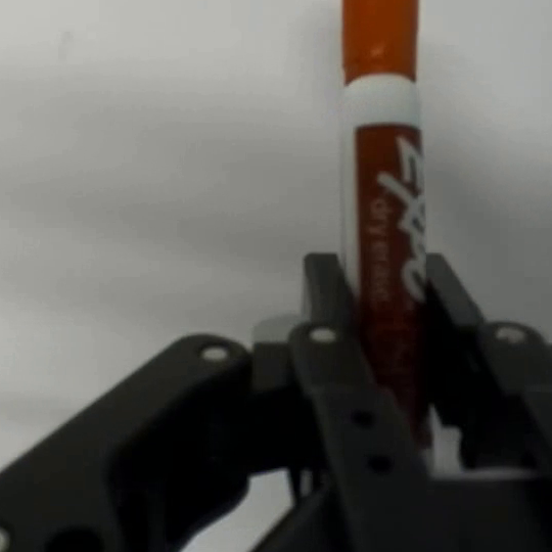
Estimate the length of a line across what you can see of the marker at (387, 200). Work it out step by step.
Physical size: about 1.6 cm
Edge pixels: (344, 200), (423, 200)
Size in the image = 423 - 344 = 79 px
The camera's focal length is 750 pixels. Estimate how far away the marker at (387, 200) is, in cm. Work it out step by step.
Depth = focal length * physical size / size in the image = 750 * 1.6 / 79 = 15.2 cm
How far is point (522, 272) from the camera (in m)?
0.256
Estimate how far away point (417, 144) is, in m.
0.154
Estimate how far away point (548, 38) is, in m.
0.223
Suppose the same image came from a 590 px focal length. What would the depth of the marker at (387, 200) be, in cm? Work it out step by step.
Depth = focal length * physical size / size in the image = 590 * 1.6 / 79 = 11.9 cm
